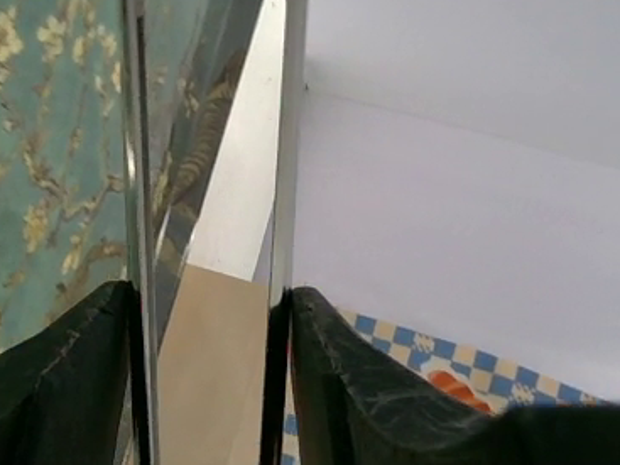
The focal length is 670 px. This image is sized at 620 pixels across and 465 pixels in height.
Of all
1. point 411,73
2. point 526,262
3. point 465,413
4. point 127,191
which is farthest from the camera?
point 526,262

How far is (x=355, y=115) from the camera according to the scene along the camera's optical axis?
34.97 inches

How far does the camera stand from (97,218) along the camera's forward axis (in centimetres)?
27.2

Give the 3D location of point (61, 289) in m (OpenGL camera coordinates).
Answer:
(-0.099, -0.023, -0.256)

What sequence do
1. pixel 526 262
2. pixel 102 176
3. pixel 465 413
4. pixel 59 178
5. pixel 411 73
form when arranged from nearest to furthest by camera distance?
pixel 465 413 → pixel 59 178 → pixel 102 176 → pixel 411 73 → pixel 526 262

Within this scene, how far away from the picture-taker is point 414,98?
0.818m

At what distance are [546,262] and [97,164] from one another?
28.37 inches

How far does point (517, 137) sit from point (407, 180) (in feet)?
0.467

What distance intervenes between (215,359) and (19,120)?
0.239 metres

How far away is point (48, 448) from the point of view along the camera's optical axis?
0.252 ft

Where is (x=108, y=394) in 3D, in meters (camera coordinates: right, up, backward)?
(-0.035, -0.028, -0.112)

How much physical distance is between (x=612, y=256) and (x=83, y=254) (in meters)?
0.755

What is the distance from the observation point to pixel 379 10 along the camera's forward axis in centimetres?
57.2

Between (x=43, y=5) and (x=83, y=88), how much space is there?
4.3cm

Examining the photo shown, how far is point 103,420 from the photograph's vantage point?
0.352 feet

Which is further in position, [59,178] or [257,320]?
[257,320]

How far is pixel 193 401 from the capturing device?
399 mm

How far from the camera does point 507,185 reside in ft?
2.868

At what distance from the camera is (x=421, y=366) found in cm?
40.1

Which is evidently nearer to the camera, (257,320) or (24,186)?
(24,186)

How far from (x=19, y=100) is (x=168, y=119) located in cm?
14.0

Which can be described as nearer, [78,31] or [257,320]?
[78,31]

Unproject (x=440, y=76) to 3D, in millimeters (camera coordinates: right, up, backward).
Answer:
(136, 164, -717)
